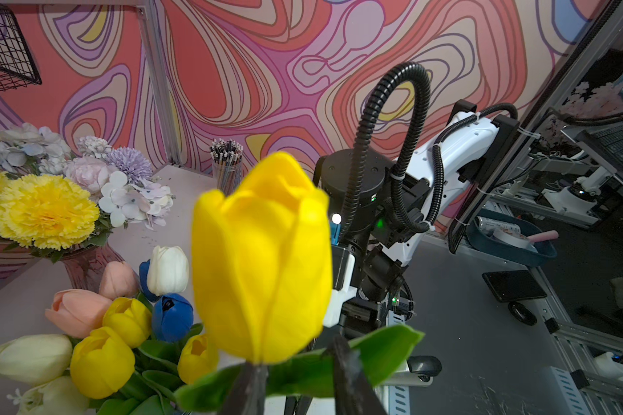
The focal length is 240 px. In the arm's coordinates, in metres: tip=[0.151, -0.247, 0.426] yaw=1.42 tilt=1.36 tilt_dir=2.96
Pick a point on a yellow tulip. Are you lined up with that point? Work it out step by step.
Yellow tulip: pixel (103, 359)
Spot straight below the gripper: (300, 351)
Gap right in the picture ≈ -0.122 m
Gap up in the picture ≈ 0.028 m (as if seen from straight overhead; perspective puts the point's pixel below the landing spot)
Picture right, in the arm's axes = (cos(yaw), sin(yaw)) = (cos(1.42), sin(1.42)) = (0.150, 0.989)
Picture up, in the arm's axes = (-sin(yaw), cos(yaw)) = (-0.989, 0.150)
Move = gap right · picture right + gap up · picture up = -0.122 · (0.150, 0.989) + 0.028 · (-0.989, 0.150) = (-0.046, -0.116) m
Target = tip + move = (0.151, -0.247) + (-0.046, -0.116) = (0.105, -0.363) m
Length of the move = √((-0.046)² + (-0.116)²) = 0.125 m
Lined up (within 0.02 m)? 0.125 ≥ 0.02, so no
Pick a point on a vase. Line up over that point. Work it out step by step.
Vase: pixel (86, 262)
Spot straight below the gripper: (300, 351)
Gap right in the picture ≈ -0.293 m
Gap up in the picture ≈ 0.201 m
Picture right, in the arm's axes = (cos(yaw), sin(yaw)) = (cos(1.42), sin(1.42)) = (0.150, 0.989)
Picture up, in the arm's axes = (-sin(yaw), cos(yaw)) = (-0.989, 0.150)
Move = gap right · picture right + gap up · picture up = -0.293 · (0.150, 0.989) + 0.201 · (-0.989, 0.150) = (-0.243, -0.260) m
Target = tip + move = (0.151, -0.247) + (-0.243, -0.260) = (-0.092, -0.507) m
Length of the move = √((-0.243)² + (-0.260)²) = 0.356 m
Already lined up (within 0.02 m)? 0.356 ≥ 0.02, so no
